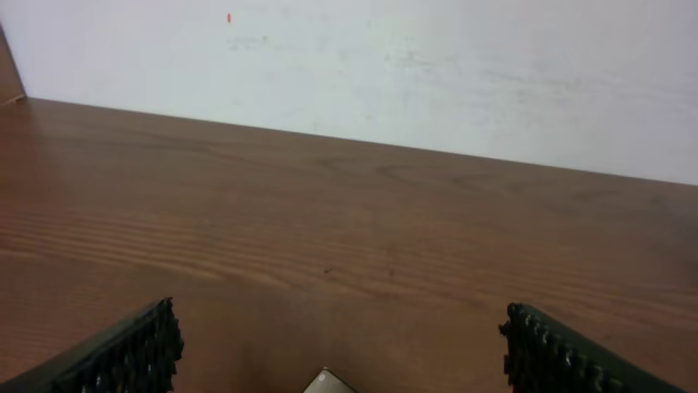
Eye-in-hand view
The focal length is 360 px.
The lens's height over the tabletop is 243 millimetres.
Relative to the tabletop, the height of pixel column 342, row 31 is 170 millimetres.
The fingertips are 165 millimetres off the tabletop.
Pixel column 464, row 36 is 188 millimetres above the tabletop.
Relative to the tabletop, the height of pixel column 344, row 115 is 40 millimetres.
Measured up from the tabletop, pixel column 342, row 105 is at 58 millimetres.
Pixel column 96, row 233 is 0 millimetres above the tabletop.
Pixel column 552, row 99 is 115 millimetres above the tabletop.
